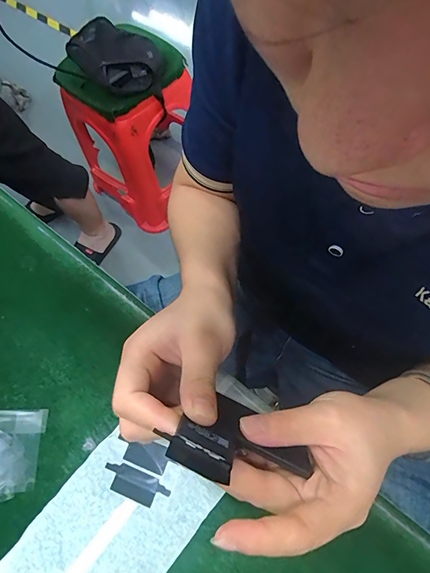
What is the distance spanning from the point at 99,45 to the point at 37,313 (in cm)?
81.6

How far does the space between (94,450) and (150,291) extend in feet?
1.078

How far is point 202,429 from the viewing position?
18.8cm

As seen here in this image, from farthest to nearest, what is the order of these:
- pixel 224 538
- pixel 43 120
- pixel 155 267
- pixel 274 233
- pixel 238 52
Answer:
pixel 43 120 > pixel 155 267 > pixel 274 233 > pixel 238 52 > pixel 224 538

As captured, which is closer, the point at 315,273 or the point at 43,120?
the point at 315,273

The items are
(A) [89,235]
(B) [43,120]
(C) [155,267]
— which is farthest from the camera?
(B) [43,120]

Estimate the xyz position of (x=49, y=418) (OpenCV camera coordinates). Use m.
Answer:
(-0.129, 0.103, 0.284)

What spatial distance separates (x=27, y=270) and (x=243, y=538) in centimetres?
28.9

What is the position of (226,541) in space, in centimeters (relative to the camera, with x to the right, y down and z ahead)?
(0.4, 10.3, 14.7)

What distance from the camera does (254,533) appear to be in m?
0.151

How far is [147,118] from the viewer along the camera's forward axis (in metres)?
0.911

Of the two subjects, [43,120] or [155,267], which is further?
[43,120]

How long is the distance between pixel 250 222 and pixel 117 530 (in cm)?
26.3

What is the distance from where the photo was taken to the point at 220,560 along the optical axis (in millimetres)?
239

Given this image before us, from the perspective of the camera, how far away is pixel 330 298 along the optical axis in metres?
0.326

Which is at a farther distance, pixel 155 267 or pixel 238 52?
pixel 155 267

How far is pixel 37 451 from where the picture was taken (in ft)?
0.902

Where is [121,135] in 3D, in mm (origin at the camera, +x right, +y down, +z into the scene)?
(-236, -380, 914)

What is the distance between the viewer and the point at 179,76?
3.012 feet

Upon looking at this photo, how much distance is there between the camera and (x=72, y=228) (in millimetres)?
1250

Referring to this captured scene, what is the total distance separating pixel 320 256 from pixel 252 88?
0.456 feet

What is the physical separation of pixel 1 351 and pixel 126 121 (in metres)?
0.734

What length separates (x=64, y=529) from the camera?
252mm
